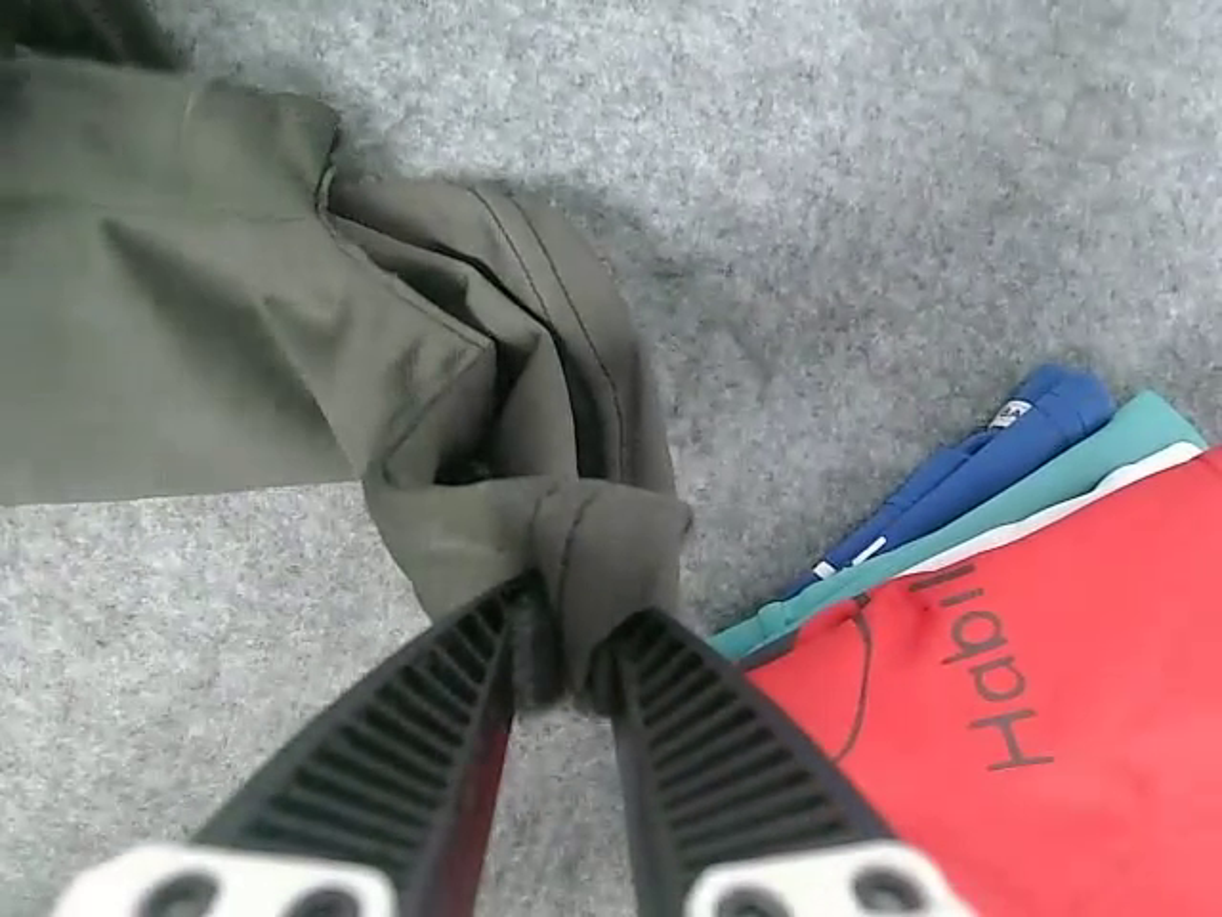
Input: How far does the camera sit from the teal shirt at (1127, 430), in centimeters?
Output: 25.3 centimeters
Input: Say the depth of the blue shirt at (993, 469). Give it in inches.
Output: 10.1 inches
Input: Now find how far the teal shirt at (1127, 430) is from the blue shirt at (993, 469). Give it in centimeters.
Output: 3.9 centimeters
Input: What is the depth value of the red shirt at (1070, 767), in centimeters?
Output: 22.3 centimeters
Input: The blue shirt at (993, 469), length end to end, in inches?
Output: 4.0 inches
